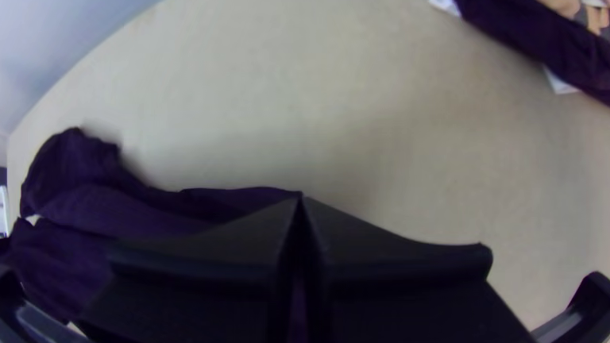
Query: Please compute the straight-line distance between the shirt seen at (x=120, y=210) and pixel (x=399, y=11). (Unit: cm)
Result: 29.8 centimeters.
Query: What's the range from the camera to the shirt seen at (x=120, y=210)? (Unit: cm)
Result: 19.9 centimeters.
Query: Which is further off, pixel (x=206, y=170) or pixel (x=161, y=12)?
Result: Pixel (x=161, y=12).
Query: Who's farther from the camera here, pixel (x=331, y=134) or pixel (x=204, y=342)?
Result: Pixel (x=331, y=134).
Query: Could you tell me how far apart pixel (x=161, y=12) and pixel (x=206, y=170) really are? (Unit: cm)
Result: 21.2 centimeters.
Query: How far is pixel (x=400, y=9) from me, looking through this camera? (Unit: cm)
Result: 19.2 centimeters.
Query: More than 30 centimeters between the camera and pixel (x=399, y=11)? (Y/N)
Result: N.
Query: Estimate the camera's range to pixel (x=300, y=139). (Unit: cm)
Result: 20.2 centimeters.
